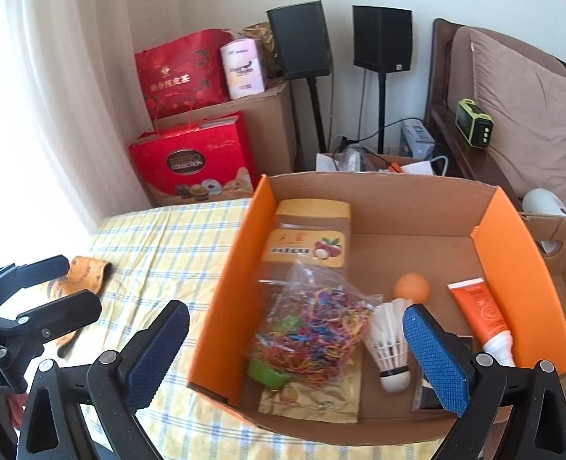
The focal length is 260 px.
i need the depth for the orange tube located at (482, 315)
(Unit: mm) 197 mm
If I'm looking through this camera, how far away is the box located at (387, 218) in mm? 311 mm
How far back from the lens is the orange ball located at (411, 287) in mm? 233 mm
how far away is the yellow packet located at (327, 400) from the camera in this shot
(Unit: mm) 194 mm
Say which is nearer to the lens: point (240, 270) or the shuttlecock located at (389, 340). the shuttlecock located at (389, 340)
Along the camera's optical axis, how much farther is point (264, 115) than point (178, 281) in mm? 297 mm
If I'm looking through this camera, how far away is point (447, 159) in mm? 613 mm
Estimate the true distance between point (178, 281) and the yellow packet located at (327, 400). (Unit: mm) 241 mm
